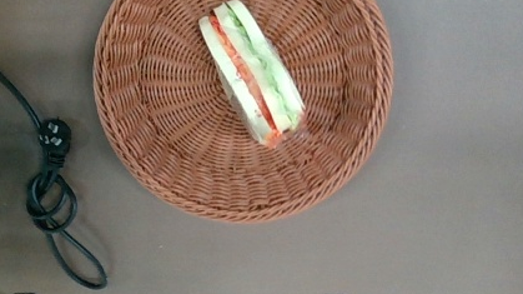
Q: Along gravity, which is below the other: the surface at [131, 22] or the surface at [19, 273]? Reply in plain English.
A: It's the surface at [19, 273].
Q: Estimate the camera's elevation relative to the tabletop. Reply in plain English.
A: The camera is at 52.2 centimetres.
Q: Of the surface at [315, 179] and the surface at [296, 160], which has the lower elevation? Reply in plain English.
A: The surface at [296, 160] is lower.
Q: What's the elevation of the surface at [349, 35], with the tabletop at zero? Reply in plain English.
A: It's 3.1 centimetres up.
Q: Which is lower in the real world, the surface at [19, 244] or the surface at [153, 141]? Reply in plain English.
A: It's the surface at [19, 244].
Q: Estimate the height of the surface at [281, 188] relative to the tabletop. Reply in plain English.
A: It's 3.4 centimetres up.
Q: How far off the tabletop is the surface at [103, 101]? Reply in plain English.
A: It's 5.1 centimetres up.
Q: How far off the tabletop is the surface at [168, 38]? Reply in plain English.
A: Its height is 1.5 centimetres.
